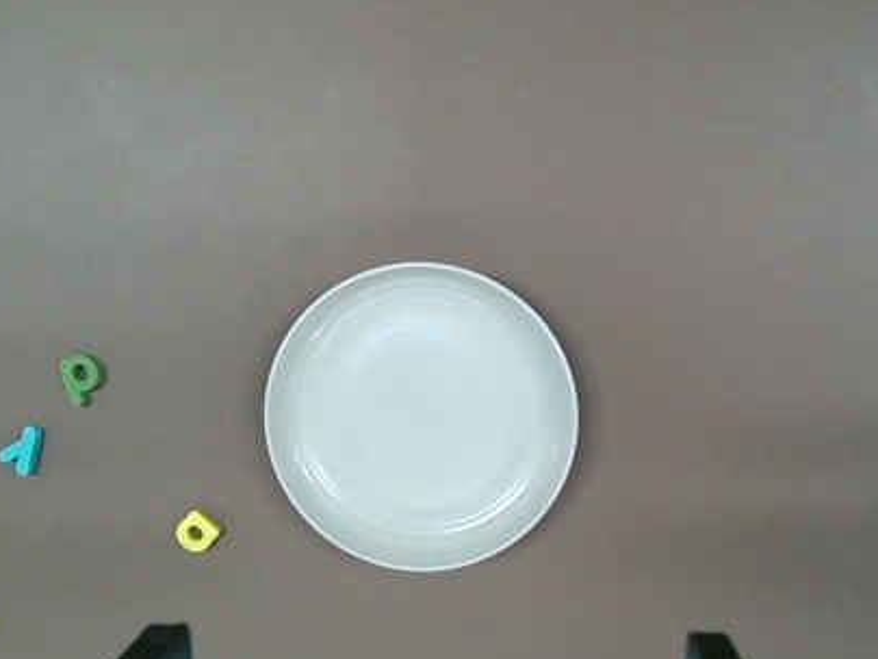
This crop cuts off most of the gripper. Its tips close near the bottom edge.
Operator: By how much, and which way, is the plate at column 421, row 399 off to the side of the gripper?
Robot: Left by 3.8 cm.
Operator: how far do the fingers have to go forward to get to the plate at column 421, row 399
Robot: About 38.4 cm.
